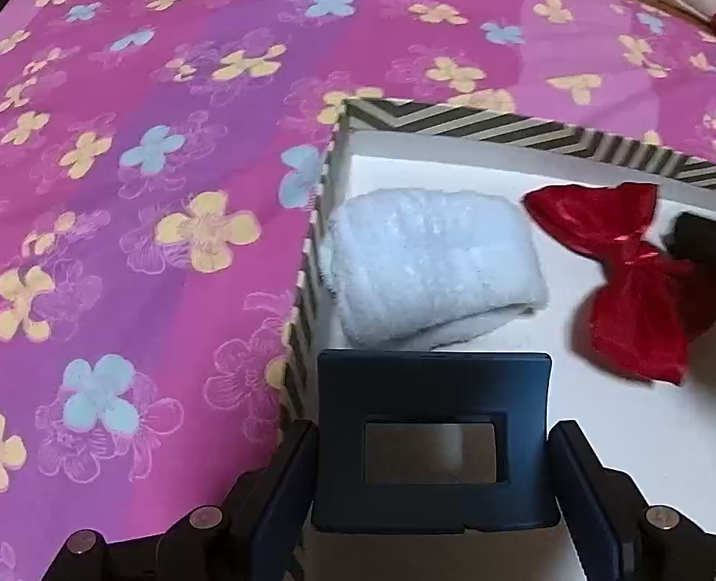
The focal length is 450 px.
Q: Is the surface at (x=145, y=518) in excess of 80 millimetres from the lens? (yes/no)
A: yes
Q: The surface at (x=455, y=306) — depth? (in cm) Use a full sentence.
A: The distance from the camera to the surface at (x=455, y=306) is 14.5 centimetres.
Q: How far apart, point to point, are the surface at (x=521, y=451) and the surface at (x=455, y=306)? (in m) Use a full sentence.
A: In the real scene, the surface at (x=521, y=451) and the surface at (x=455, y=306) are separated by 0.054 metres, point to point.
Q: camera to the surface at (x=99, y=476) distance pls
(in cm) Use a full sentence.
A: From the lens, the surface at (x=99, y=476) is about 14.8 centimetres away.
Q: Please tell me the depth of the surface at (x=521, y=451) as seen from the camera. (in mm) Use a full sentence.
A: In camera coordinates, the surface at (x=521, y=451) has a depth of 107 millimetres.
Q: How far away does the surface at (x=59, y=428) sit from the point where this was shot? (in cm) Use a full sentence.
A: From where the picture was taken, the surface at (x=59, y=428) is about 15.6 centimetres away.
